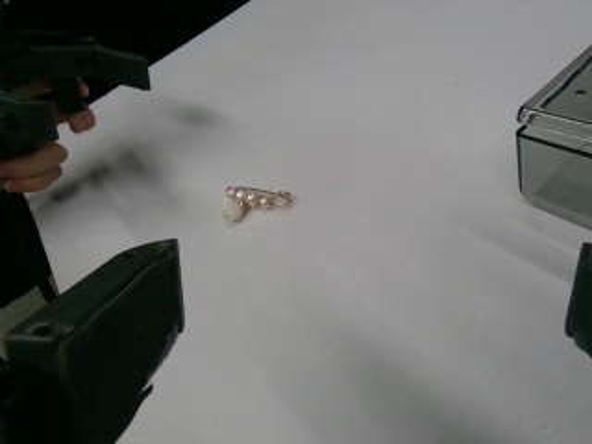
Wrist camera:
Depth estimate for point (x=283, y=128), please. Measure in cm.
30.7
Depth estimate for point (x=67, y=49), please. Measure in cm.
30.0
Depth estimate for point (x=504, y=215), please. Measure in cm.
17.9
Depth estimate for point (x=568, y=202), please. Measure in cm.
15.4
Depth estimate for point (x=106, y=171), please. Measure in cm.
37.9
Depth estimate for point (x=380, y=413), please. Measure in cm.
14.8
